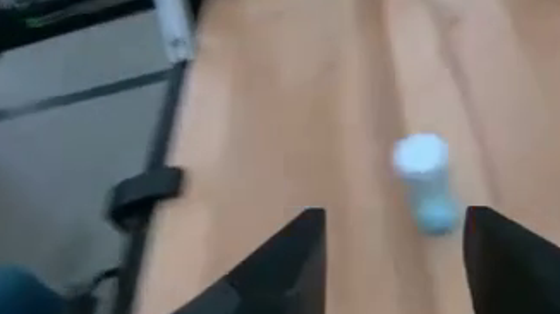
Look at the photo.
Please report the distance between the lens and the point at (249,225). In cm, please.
36.9 cm
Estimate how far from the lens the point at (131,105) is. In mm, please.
2084 mm
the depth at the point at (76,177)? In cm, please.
191.8 cm
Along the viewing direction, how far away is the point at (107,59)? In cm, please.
236.1 cm
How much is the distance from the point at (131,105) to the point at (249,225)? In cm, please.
180.5 cm
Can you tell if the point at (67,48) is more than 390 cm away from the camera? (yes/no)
no
